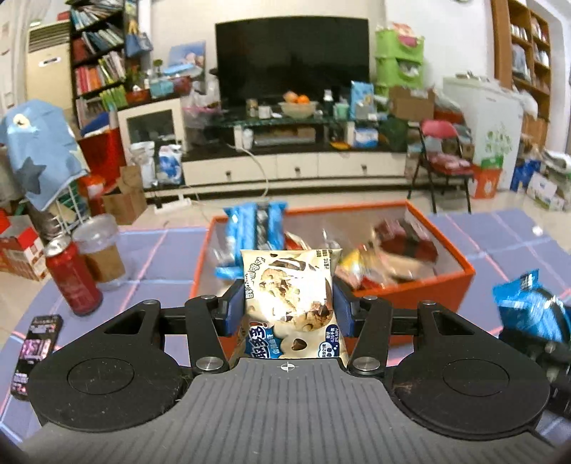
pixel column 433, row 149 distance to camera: 1.51 m
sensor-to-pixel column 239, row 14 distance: 1.57 m
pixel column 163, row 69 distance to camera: 1.63 m
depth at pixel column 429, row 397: 0.05 m
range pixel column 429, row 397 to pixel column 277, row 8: 2.28 m
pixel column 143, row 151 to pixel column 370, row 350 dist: 1.77 m
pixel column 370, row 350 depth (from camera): 0.07 m
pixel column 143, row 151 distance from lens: 1.47 m
